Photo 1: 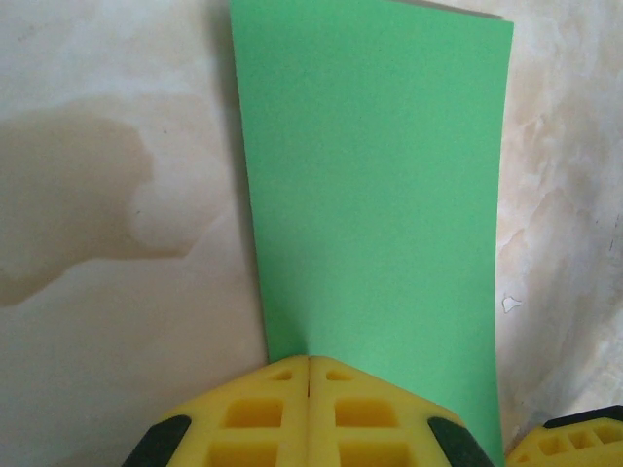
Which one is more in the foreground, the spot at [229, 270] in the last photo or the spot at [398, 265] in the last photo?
The closer one is the spot at [229, 270] in the last photo.

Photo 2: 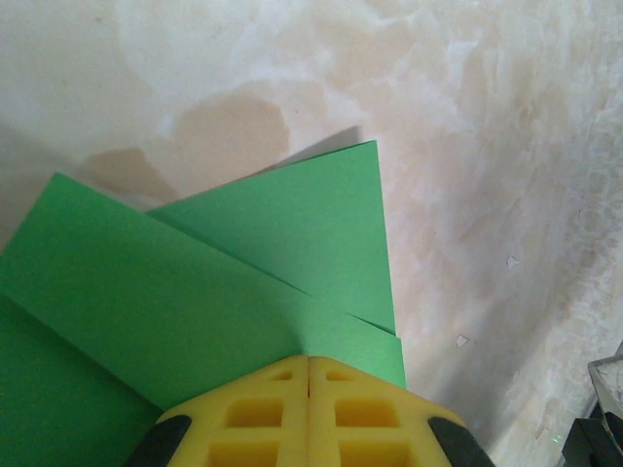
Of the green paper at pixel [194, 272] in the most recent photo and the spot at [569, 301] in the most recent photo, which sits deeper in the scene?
That would be the spot at [569, 301] in the most recent photo.

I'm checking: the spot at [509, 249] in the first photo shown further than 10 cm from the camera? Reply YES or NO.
YES

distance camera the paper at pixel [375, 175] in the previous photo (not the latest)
9.7 cm.

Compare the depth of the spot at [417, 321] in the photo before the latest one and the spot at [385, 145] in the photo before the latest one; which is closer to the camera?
Going with the spot at [385, 145] in the photo before the latest one.

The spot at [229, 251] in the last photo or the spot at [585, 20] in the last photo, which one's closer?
Pretty sure it's the spot at [229, 251] in the last photo.

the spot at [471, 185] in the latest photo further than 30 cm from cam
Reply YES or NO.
NO

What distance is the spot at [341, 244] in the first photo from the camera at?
9.4 cm from the camera.

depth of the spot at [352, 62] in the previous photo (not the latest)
Roughly 8.7 cm.

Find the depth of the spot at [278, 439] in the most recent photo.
About 5.9 cm.

